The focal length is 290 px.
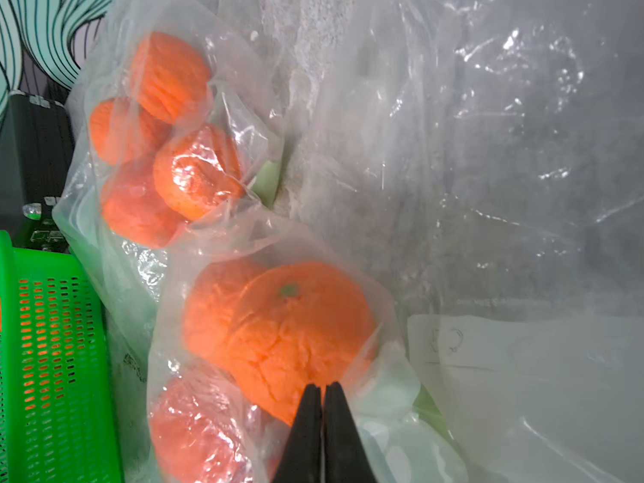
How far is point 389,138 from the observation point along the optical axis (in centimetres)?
16.8

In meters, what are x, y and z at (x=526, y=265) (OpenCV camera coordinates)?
(0.094, 0.010, 0.137)

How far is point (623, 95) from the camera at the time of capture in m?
0.12

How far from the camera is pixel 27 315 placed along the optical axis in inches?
12.01

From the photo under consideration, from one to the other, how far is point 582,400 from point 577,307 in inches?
1.45

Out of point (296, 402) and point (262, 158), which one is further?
point (262, 158)

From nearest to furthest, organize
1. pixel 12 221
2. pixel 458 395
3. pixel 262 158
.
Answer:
pixel 458 395
pixel 262 158
pixel 12 221

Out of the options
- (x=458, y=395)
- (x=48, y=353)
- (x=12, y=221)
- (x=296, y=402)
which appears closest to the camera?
(x=296, y=402)

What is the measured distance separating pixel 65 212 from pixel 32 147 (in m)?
0.12

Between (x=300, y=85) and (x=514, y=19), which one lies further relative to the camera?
(x=300, y=85)

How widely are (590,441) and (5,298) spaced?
474 mm

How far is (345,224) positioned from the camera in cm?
18.4

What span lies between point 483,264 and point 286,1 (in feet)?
0.70

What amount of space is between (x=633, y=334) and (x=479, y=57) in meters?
0.13

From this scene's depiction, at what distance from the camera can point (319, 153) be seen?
19.2 cm

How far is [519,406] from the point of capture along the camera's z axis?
139 mm

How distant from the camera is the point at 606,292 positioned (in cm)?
12.3

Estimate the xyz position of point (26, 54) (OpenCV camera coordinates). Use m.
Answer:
(-0.451, -0.265, 0.421)

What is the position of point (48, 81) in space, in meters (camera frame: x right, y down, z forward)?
(-0.457, -0.249, 0.463)

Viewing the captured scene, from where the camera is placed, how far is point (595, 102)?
0.12 metres

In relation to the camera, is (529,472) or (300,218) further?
(300,218)

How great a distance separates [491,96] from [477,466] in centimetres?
17.0

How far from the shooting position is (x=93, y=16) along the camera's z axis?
1.346 ft
